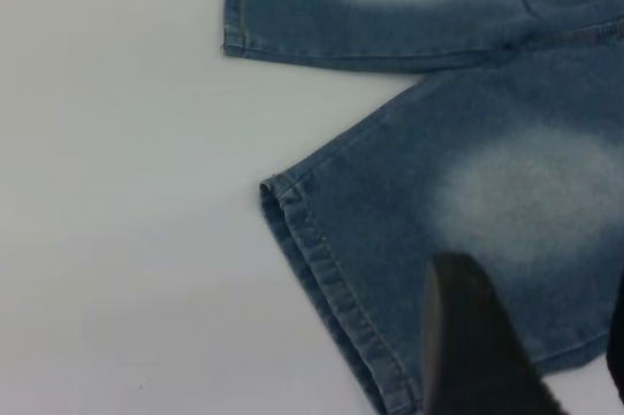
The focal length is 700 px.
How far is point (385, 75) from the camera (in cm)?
57.5
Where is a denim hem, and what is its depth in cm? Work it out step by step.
Location: (377, 368)
Opposite edges: (317, 311), (352, 291)
Size in pixels = √((352 - 317)² + (311 - 291)²) = 40 px
Real size ≈ 2.6 cm
Distance = focal length × real size / size in pixels = 700 × 2.6 / 40 = 45.5 cm
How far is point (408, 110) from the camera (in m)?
0.534
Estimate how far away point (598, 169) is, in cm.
50.2
